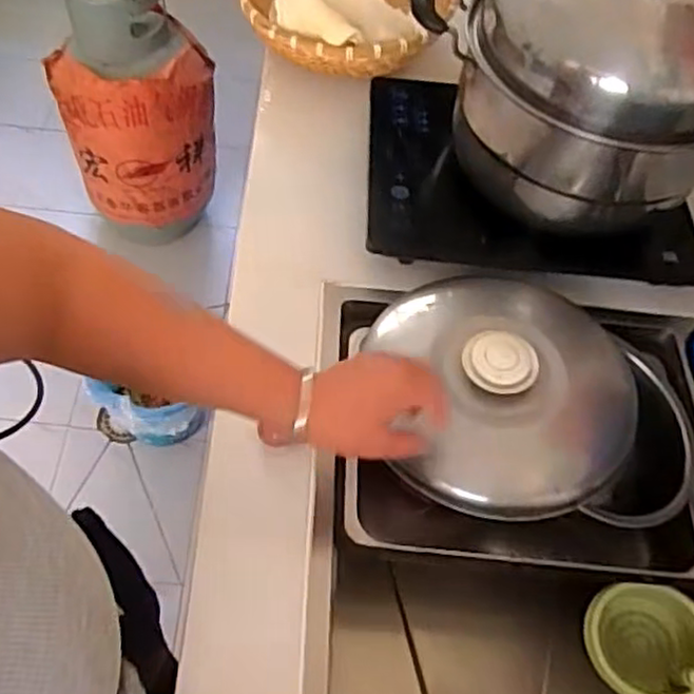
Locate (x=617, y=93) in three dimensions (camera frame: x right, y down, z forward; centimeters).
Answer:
(22.9, -21.9, 62.2)

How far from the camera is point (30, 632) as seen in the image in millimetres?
273

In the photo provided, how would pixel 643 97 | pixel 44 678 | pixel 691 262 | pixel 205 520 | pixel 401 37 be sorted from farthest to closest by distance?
pixel 401 37 → pixel 691 262 → pixel 205 520 → pixel 643 97 → pixel 44 678

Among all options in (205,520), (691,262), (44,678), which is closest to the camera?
(44,678)

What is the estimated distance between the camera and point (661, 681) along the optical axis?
72.6 cm

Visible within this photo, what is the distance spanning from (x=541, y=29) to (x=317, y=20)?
13.18 inches

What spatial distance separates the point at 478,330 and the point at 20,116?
68.23 inches

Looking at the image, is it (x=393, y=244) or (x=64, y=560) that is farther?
(x=393, y=244)

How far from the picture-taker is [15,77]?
6.427ft

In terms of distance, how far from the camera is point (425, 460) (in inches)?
26.02

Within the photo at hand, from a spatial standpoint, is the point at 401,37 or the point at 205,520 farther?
the point at 401,37

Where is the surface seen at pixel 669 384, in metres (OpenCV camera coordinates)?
(0.326, 0.035, 0.775)

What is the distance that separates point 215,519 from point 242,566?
0.172 feet

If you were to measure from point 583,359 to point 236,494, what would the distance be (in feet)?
1.266

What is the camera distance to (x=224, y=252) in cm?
193.9

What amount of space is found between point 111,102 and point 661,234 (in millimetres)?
997

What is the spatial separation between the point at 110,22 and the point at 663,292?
3.448ft

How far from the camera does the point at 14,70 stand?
1.964 metres

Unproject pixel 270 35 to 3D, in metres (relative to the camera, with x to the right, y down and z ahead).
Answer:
(-0.097, -0.395, 0.862)

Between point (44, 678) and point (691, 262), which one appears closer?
point (44, 678)

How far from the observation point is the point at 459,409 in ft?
2.222

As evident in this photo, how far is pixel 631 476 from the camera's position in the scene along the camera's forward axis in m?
0.736

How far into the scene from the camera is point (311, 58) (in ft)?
2.861
